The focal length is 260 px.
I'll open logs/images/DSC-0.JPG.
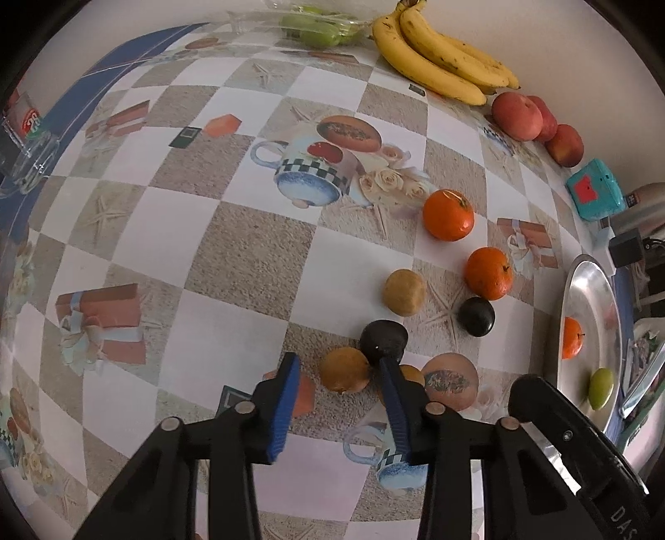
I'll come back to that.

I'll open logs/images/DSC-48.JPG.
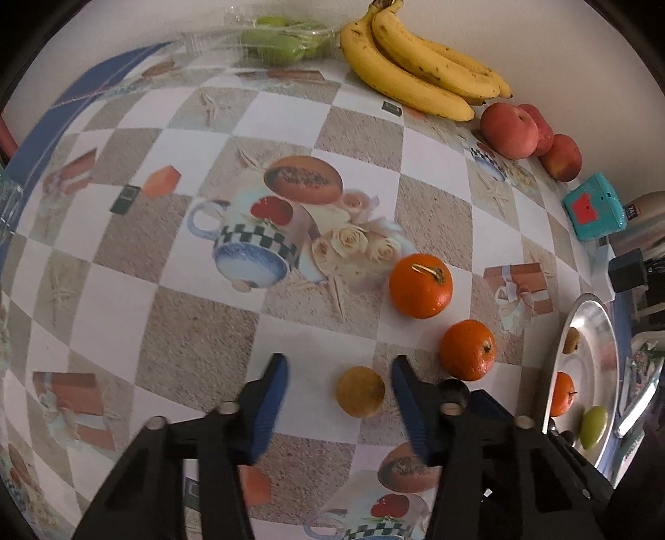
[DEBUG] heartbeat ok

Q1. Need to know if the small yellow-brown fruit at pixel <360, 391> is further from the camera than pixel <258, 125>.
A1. nope

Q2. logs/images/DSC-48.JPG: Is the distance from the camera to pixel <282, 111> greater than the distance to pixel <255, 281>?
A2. yep

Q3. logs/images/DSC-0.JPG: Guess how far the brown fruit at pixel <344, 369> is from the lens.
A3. ~11.9 cm

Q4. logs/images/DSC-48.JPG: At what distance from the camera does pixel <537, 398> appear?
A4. ~15.4 cm

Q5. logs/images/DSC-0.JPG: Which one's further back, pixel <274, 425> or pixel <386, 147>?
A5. pixel <386, 147>

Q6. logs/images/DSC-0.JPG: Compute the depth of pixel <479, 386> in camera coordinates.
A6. ~15.3 cm

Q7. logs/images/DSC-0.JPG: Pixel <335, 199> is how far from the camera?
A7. ~16.1 cm

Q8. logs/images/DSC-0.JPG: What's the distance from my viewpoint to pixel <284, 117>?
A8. ~16.9 cm

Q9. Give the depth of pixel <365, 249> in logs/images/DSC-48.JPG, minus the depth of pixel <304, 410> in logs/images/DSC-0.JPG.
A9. 2.5 cm

